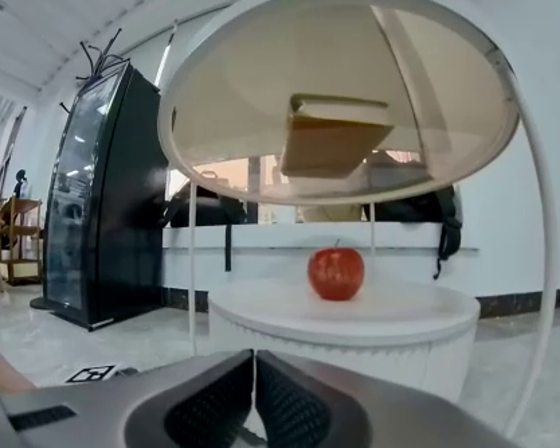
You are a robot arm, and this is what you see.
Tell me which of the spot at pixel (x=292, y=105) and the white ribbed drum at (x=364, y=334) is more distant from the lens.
the spot at pixel (x=292, y=105)
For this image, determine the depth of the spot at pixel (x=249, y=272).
82.5 cm
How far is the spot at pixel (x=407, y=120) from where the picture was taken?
32.7 cm
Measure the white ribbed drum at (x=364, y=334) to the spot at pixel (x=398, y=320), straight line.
5.4 cm
